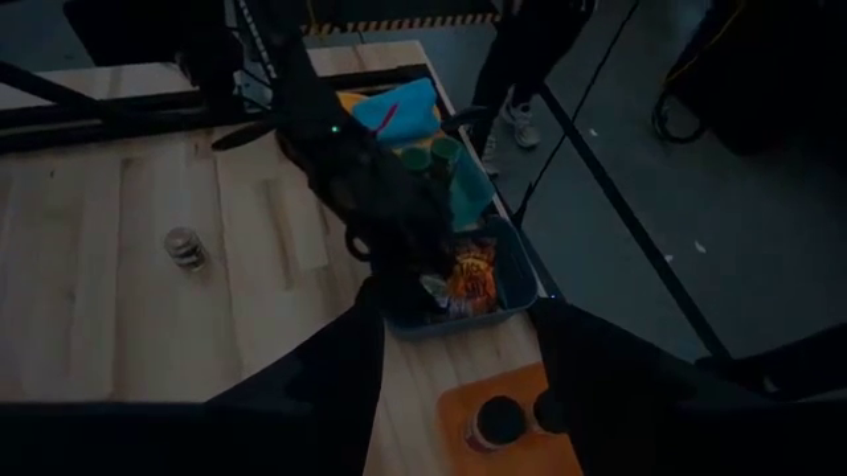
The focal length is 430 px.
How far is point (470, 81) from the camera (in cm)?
220.9
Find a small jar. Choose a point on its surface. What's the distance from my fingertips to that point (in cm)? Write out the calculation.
Where the fingertips would meet: at (468, 313), depth ≈ 10.9 cm
Small jar: at (495, 429), depth ≈ 42.2 cm
Ahead = object depth − fingertip depth = 42.2 − 10.9 = 31.3 cm
Right of the fingertips ≈ 5.7 cm
Down from the fingertips ≈ 16.7 cm
Distance = √(ahead² + right² + down²) = √(31.3² + 5.7² + 16.7²) = 35.9 cm
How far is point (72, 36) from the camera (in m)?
2.040
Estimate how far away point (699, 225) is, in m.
1.881
